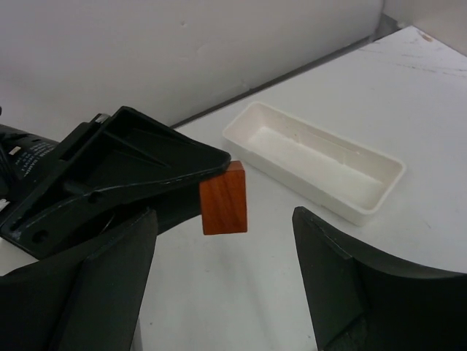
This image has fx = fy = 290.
Query: Where should a highlight box go to cover the long white plastic tray near (347,177), left or right?
Result: Right
Query: If you faced the camera, which of your ears, right or left, would be nearer to the long white plastic tray near (347,177)?
Result: Left
